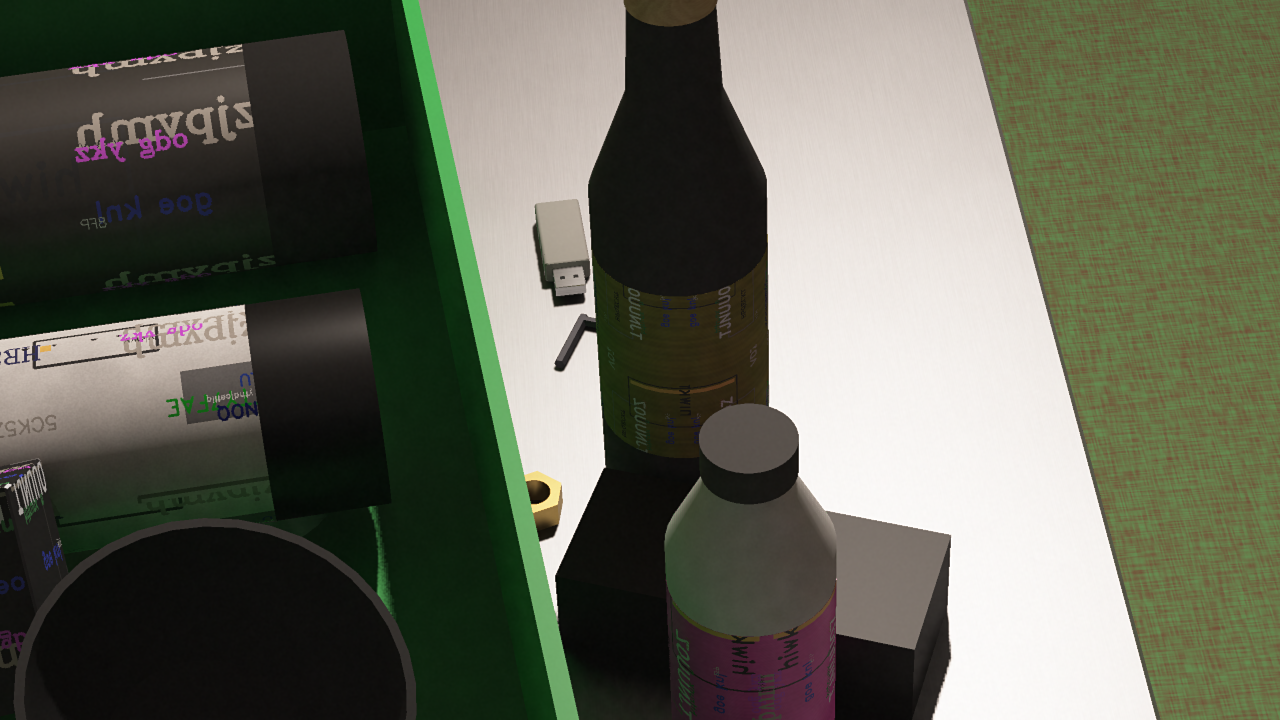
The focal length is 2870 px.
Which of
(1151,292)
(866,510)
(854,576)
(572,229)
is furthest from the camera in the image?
(1151,292)

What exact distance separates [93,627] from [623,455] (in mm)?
209

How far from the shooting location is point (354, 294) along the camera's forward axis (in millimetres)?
988

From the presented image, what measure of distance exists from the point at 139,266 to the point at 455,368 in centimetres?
12.7

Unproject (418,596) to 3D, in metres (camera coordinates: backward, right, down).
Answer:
(-1.008, -0.078, 0.083)

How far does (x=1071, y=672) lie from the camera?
97.5cm

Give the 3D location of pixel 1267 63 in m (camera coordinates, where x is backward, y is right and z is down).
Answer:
(-2.312, 0.506, -0.239)

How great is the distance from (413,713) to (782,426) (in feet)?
0.471

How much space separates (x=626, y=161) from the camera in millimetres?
932

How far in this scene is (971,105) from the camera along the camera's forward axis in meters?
1.209

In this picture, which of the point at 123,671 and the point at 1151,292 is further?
the point at 1151,292

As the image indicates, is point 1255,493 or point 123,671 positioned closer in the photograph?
point 123,671

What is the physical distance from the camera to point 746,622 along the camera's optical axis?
87.2 cm

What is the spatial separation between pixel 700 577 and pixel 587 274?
0.285 metres

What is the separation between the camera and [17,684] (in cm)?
85.6

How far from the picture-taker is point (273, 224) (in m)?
1.093

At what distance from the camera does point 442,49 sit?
4.107ft
